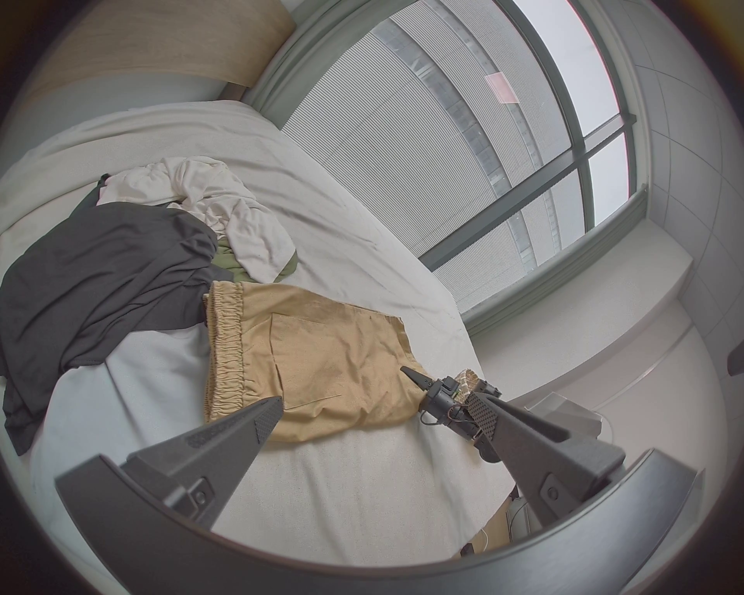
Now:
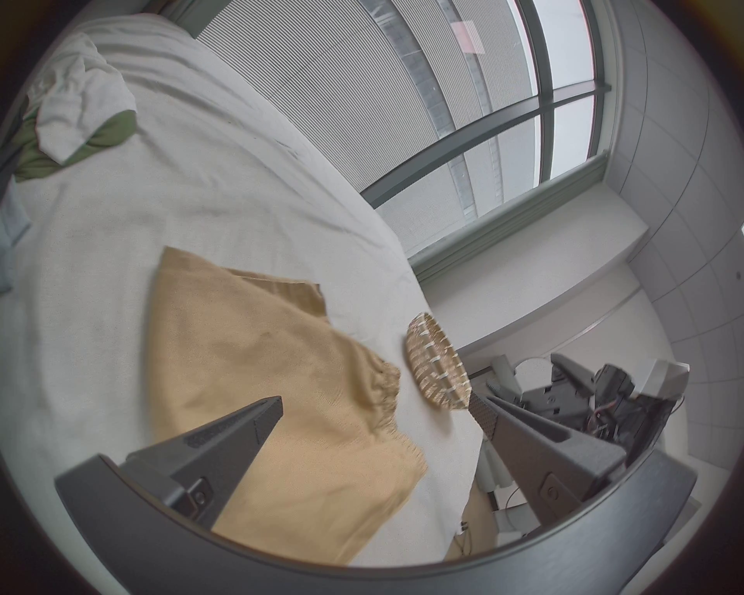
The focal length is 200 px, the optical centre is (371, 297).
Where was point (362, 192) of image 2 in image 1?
[422, 255]
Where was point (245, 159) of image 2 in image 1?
[353, 268]
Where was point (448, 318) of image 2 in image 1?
[502, 369]
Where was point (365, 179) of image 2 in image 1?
[426, 242]
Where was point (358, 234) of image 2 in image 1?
[422, 306]
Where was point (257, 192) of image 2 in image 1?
[364, 294]
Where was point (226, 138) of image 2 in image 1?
[340, 253]
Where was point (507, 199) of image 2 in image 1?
[557, 250]
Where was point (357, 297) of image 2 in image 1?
[421, 358]
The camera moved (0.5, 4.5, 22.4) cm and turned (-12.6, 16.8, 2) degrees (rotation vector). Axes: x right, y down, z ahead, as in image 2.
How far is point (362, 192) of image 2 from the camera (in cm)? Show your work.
In image 1: (422, 255)
Lens distortion: too large to triangulate
Depth by eye ≈ 129.0 cm
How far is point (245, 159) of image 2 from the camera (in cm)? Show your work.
In image 1: (353, 268)
Lens distortion: too large to triangulate
Depth by eye ≈ 27.1 cm
